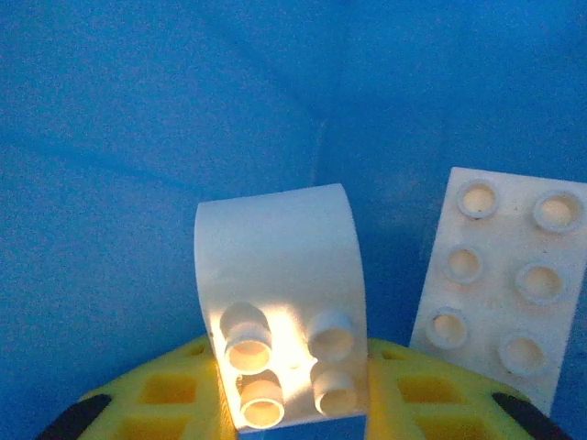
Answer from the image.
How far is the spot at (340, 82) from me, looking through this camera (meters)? Roughly 0.132 meters from the viewpoint.
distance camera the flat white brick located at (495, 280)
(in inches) Close to 3.3 inches.
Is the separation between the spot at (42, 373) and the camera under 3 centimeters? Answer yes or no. no
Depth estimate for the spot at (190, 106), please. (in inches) About 3.5 inches.
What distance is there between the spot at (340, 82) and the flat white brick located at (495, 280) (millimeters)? About 86 millimeters.
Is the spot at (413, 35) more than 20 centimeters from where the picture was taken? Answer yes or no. no
